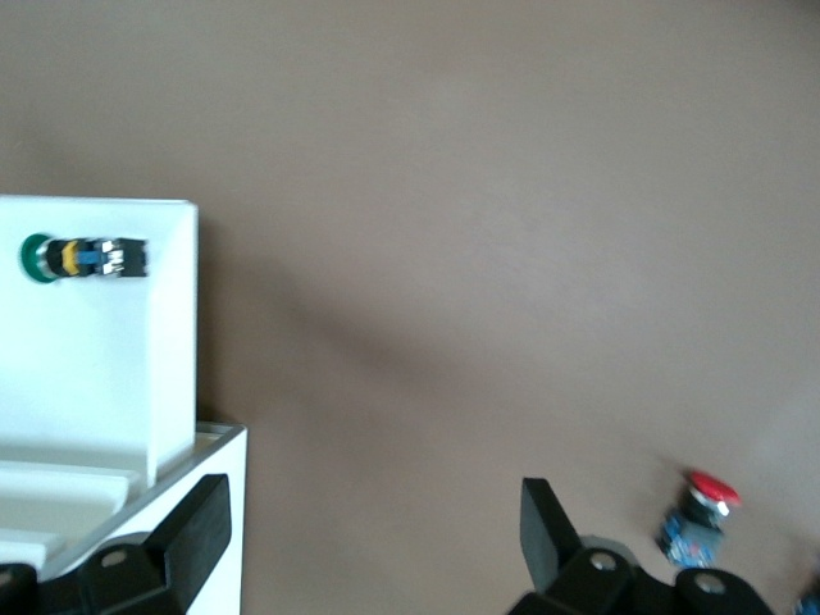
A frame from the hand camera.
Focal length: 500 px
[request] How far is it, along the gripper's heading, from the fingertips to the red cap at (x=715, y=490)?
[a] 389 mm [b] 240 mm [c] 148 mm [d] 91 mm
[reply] b
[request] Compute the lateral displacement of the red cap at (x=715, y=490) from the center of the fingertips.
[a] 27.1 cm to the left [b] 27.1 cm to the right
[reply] b
